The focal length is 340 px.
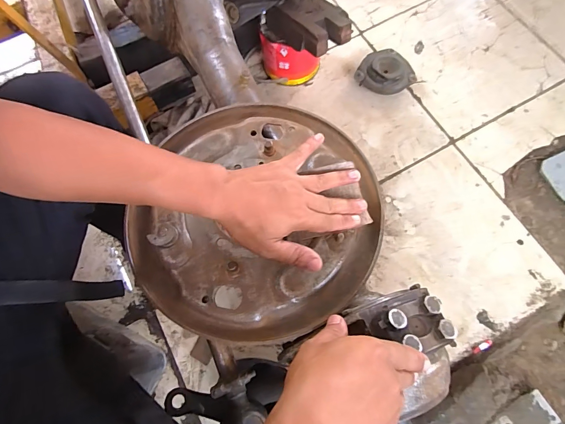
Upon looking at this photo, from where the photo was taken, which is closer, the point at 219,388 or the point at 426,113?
the point at 219,388

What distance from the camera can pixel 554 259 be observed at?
74.6cm

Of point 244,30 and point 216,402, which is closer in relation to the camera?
point 216,402

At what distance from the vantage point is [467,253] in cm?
75.7

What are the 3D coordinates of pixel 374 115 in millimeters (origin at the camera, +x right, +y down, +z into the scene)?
(234, -244, 878)

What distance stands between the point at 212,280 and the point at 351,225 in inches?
6.61

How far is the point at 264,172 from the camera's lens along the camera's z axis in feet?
1.18

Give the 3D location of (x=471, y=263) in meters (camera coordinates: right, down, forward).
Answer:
(0.406, 0.113, 0.750)

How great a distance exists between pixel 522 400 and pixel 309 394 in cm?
65.6

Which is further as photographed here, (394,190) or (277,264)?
(394,190)

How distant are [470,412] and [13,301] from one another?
0.73 m

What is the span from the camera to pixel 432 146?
84.5 cm

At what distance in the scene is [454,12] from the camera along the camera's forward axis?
98.4 cm

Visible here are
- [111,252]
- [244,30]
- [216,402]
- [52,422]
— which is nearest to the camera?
[52,422]

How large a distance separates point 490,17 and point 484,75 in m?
0.20

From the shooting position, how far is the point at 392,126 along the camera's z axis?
86.6 centimetres

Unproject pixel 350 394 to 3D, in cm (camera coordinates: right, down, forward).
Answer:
(4.2, 11.3, 21.2)

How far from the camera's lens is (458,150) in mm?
836

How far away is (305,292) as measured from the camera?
1.213 feet

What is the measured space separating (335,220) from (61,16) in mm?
889

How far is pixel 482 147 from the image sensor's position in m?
0.84

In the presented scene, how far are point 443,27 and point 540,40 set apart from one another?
0.24 meters

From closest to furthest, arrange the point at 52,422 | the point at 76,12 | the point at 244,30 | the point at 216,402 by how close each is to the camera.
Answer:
the point at 52,422
the point at 216,402
the point at 244,30
the point at 76,12
